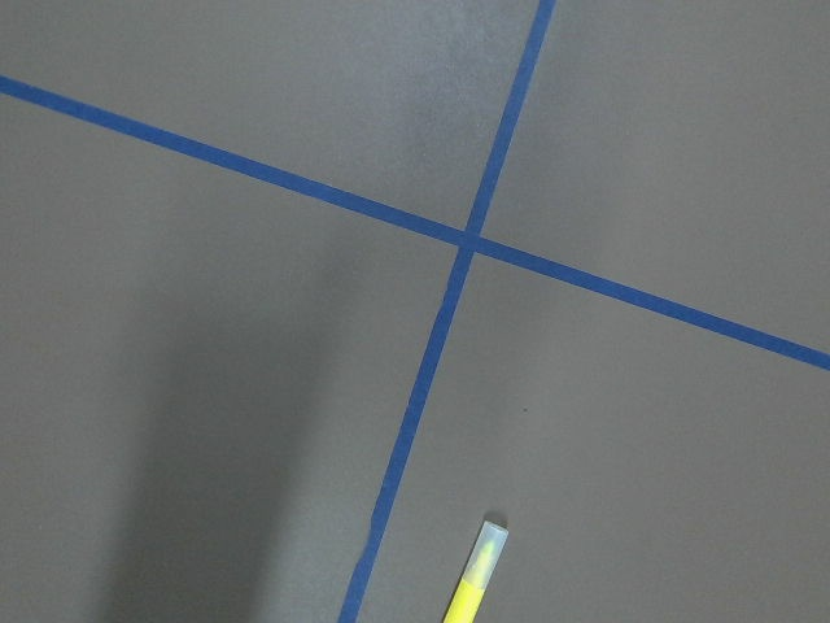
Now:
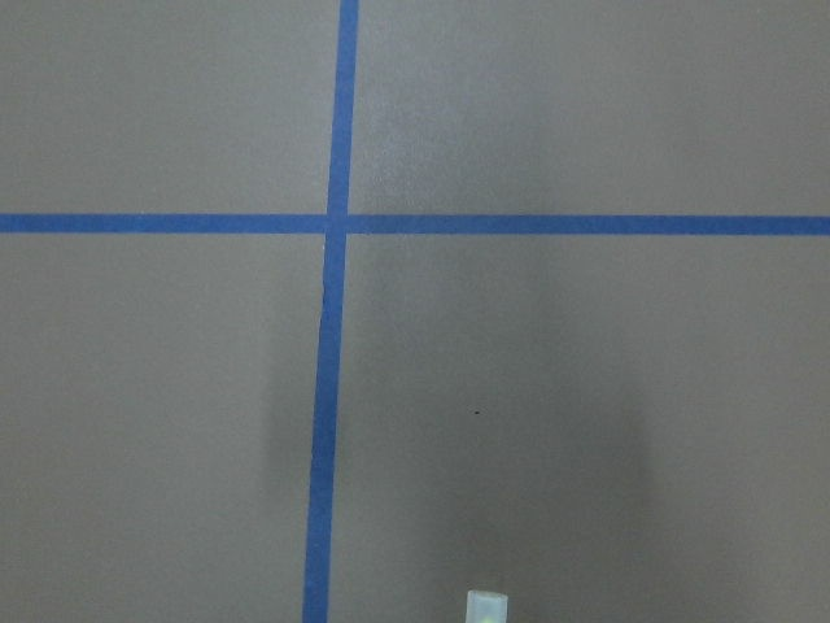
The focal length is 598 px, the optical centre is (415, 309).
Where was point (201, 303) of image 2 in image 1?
[357, 270]
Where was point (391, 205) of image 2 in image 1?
[512, 239]
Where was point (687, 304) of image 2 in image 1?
[692, 379]
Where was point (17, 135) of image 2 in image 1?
[243, 85]
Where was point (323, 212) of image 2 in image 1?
[462, 228]
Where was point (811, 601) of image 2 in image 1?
[692, 589]
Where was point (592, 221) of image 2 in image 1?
[650, 298]
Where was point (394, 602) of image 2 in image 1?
[436, 513]
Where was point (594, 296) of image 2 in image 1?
[632, 354]
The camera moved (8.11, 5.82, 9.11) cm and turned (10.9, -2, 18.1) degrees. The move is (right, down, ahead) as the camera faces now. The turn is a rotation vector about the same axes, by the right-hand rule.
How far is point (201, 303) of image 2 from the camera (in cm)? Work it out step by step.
Match in image 1: (357, 270)
Lens distortion: small
With the camera's turn undone = (357, 270) rotated by (-10.9, 2, -18.1) degrees = (386, 399)
Shift in x = 386 - 201 = 185 px
Pixels from centre = 386 - 415 = -29 px
Depth = (focal length · move right - pixels from centre · move ahead) / shift = (598 · 8.11 - (-29) · 9.11) / 185 = (4849.78 - (-264.19)) / 185 = 5113.97 / 185 = 27.6 cm
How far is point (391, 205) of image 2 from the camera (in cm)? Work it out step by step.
Match in image 1: (512, 239)
Lens distortion: small
With the camera's turn undone = (512, 239) rotated by (-10.9, 2, -18.1) degrees = (524, 321)
Shift in x = 524 - 391 = 133 px
Pixels from centre = 524 - 415 = 109 px
Depth = (focal length · move right - pixels from centre · move ahead) / shift = (598 · 8.11 - 109 · 9.11) / 133 = (4849.78 - 992.99) / 133 = 3856.79 / 133 = 29.0 cm
